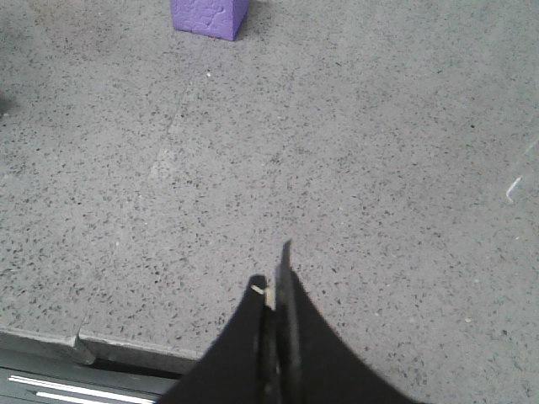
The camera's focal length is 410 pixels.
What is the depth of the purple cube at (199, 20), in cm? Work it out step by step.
Actual span ≈ 6.7 cm
Endpoints: (172, 20), (243, 20)
Span in the image = 243 − 172 = 71 px
Depth = focal length × actual span / span in the image = 410 × 6.7 / 71 = 38.7 cm
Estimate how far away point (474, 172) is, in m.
0.312
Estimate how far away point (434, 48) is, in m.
0.410
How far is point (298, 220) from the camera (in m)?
0.276
